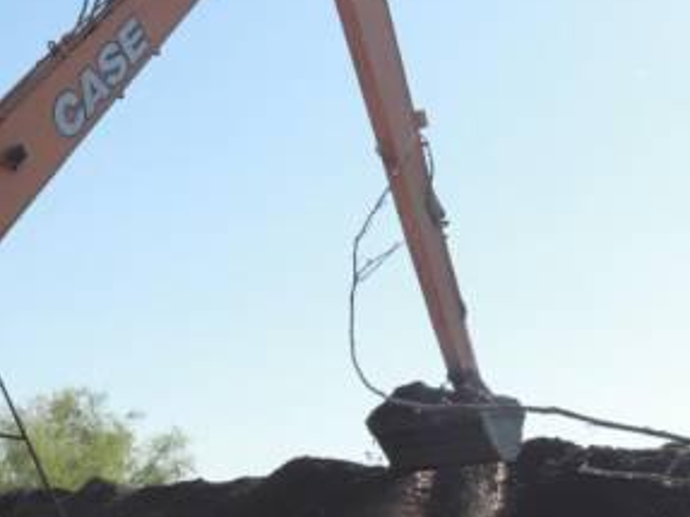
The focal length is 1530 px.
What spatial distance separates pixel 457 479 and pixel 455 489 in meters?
0.13

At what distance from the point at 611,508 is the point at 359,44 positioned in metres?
5.07

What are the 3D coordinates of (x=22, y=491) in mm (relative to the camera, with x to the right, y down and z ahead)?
(-4070, 2949, 19440)

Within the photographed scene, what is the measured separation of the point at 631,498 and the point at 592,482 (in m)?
0.58

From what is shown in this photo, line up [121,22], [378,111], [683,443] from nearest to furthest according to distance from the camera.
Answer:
[683,443]
[121,22]
[378,111]

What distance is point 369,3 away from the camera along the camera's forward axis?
481 inches

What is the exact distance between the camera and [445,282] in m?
12.1

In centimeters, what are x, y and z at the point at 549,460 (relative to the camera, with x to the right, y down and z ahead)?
(204, 202, 1524)

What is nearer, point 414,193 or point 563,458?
point 414,193

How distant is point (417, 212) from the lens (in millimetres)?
12009

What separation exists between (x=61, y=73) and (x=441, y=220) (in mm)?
3652

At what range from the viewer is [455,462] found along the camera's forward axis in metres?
11.6

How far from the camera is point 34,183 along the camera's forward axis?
31.3ft

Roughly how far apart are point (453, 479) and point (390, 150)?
3.88m

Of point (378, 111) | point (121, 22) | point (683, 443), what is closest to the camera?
point (683, 443)

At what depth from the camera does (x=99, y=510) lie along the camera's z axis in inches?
671

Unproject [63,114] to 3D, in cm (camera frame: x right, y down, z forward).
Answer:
(-178, -91, 973)

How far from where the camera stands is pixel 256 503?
50.5ft

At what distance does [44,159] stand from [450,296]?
3785 mm

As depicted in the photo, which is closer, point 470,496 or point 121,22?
point 121,22

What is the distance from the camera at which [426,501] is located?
14.3m

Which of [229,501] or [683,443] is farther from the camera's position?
[229,501]

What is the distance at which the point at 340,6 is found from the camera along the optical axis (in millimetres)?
12100
